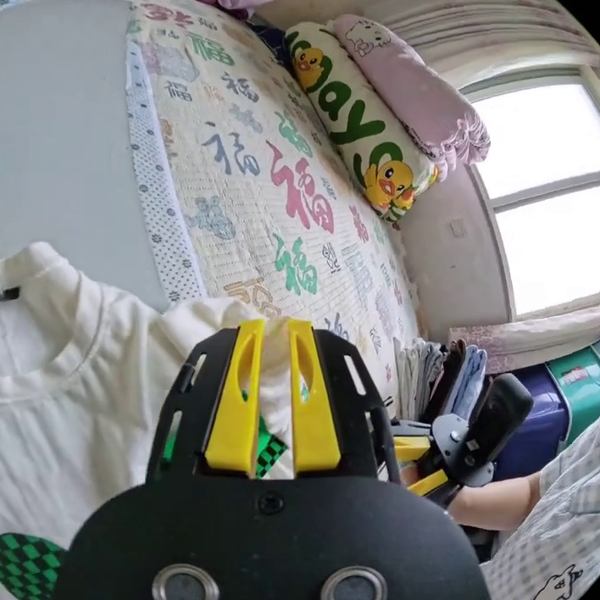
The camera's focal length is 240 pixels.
How much distance separates the camera from the spot at (x=223, y=358) (cm)? Round it.
~9 centimeters
Tell me how far into the scene the spot at (x=248, y=138) sits, measured from the camera. In cm, please. Round it.
~39 centimeters
I'd like the distance from the camera to the spot at (x=152, y=231). In cm, please. Round it.
~21 centimeters
